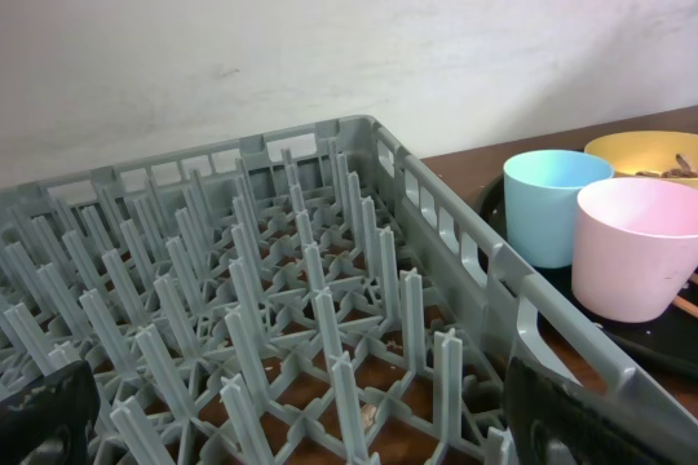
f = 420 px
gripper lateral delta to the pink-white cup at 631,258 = Right by 21.1 centimeters.
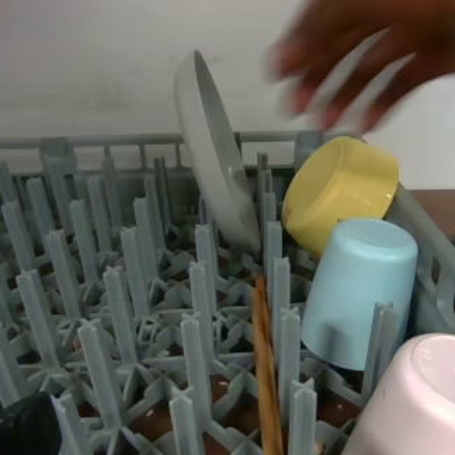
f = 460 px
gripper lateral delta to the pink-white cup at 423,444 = Right by 5.7 centimeters.
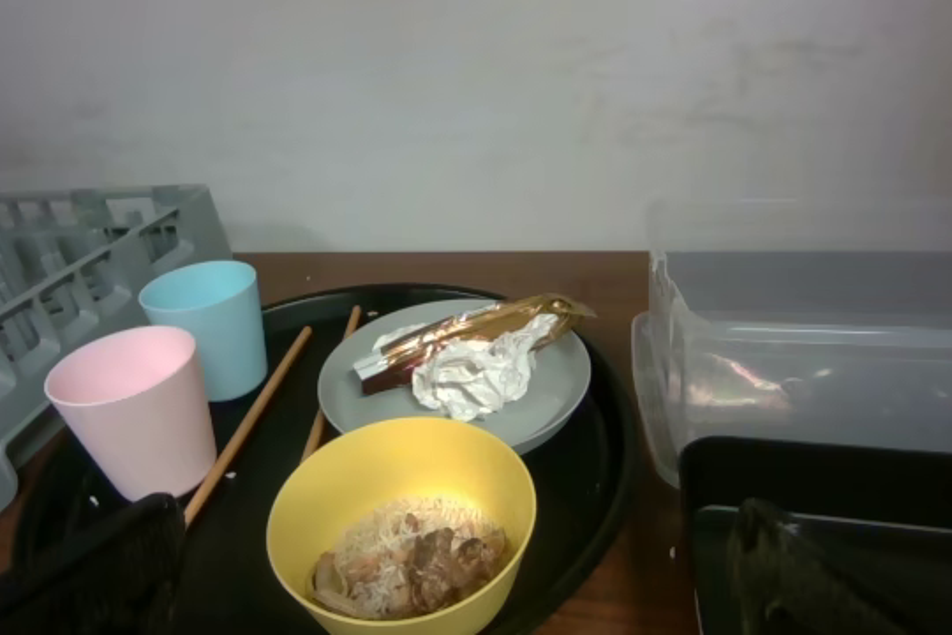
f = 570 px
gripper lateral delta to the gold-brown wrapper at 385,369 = Left by 4.9 centimeters.
